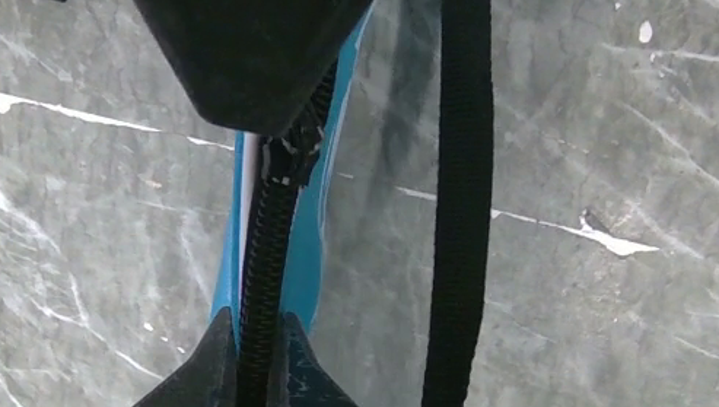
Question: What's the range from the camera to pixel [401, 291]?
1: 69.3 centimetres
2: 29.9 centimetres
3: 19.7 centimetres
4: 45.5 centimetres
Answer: 2

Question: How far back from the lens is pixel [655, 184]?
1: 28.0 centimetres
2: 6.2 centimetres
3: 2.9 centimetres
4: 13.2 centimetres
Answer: 1

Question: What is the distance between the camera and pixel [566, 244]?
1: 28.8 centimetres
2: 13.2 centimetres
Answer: 1

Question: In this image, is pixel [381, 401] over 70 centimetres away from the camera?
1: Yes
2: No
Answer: 2

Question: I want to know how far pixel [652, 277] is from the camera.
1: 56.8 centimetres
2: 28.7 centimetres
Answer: 2

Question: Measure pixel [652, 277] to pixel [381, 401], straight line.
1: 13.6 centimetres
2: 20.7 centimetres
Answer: 1

